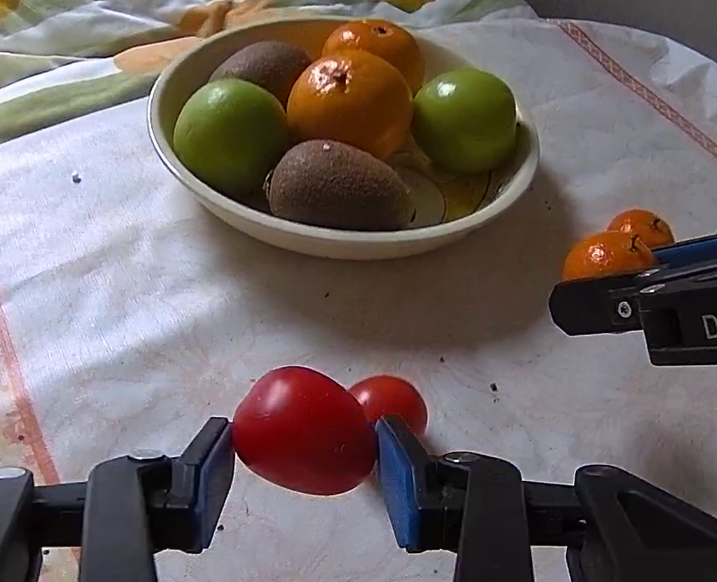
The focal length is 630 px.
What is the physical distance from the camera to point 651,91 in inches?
17.35

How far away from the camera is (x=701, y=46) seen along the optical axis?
827 millimetres

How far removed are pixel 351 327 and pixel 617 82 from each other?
318mm

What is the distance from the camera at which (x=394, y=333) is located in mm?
262

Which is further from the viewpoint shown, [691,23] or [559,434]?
[691,23]

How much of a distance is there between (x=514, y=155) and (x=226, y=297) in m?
0.161

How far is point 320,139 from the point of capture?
0.933 feet

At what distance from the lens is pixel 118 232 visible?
27.9cm

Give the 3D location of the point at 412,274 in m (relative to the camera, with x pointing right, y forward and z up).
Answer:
(0.024, 0.285, 0.007)

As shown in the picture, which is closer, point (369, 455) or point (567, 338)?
point (369, 455)

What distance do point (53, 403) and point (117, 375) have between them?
0.091 feet

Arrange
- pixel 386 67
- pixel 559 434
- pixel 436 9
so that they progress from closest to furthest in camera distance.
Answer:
pixel 559 434 → pixel 386 67 → pixel 436 9

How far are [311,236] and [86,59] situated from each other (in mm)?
598

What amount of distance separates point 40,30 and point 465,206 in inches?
25.59

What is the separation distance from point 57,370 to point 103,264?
0.187ft

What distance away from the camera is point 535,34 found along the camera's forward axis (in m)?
0.460

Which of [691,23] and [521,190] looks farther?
[691,23]

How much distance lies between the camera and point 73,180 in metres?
0.296

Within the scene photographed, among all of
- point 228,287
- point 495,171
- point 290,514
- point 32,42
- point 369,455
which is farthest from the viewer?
point 32,42

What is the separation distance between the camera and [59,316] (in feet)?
0.803

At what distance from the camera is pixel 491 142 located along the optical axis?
299mm

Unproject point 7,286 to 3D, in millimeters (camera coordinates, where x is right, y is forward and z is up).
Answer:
(-155, 250, 2)

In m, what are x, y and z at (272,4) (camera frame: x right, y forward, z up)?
(-0.107, 0.764, 0.374)
